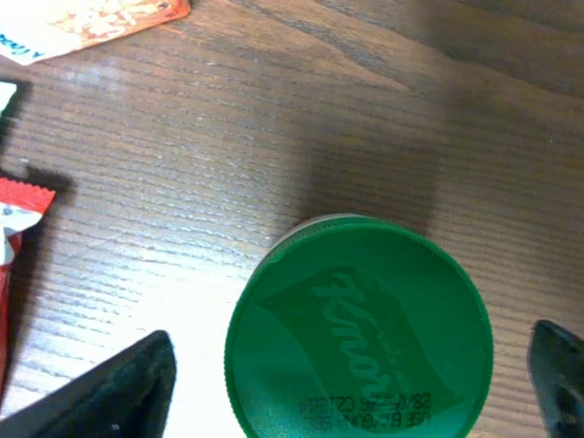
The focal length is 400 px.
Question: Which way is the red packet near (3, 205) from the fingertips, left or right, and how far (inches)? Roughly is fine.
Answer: Probably 5 inches to the left.

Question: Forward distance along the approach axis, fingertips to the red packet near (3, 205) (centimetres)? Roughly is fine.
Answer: Approx. 6 centimetres.

